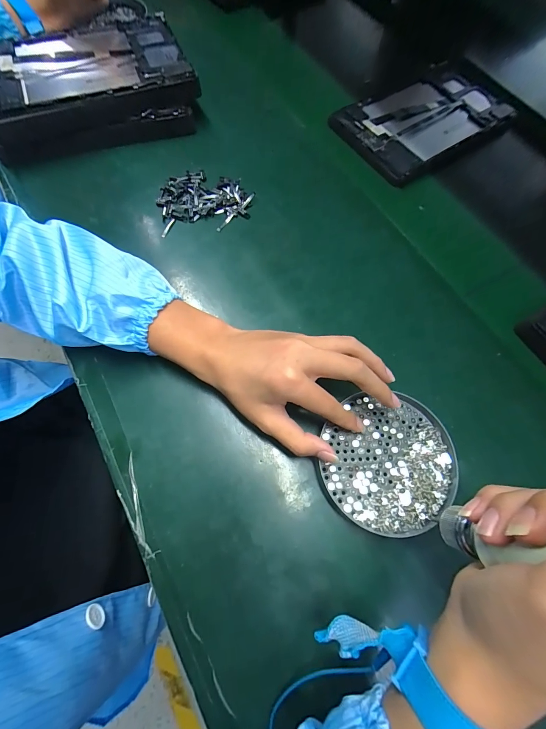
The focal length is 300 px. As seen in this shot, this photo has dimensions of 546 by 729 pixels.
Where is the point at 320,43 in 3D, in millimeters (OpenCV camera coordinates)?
(107, -720, 675)

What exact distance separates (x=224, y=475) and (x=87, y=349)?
7.00 inches

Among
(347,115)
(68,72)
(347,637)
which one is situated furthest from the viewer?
(347,115)

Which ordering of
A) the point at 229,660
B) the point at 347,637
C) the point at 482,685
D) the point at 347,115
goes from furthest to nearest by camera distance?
the point at 347,115
the point at 229,660
the point at 347,637
the point at 482,685

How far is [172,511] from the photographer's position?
244 millimetres

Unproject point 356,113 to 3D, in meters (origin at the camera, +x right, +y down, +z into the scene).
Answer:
(0.124, -0.371, 0.446)

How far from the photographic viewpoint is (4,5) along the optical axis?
0.389 metres

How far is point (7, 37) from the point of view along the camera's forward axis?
39.0cm

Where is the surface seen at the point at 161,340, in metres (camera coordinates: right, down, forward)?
(-0.095, -0.020, 0.256)

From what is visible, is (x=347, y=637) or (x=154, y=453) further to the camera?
(x=154, y=453)

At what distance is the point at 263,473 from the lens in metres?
0.260

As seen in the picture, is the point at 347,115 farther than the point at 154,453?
Yes

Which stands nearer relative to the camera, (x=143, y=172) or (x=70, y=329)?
(x=70, y=329)

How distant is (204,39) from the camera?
25.29 inches

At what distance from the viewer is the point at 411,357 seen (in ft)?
1.006

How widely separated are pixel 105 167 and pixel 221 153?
0.498 ft

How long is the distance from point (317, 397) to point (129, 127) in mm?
425

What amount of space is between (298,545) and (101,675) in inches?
7.64

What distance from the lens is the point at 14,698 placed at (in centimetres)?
18.7

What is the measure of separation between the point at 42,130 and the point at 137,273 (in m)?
0.261

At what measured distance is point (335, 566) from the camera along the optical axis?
0.234 metres

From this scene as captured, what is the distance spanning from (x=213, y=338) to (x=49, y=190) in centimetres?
33.5

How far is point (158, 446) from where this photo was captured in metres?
0.264
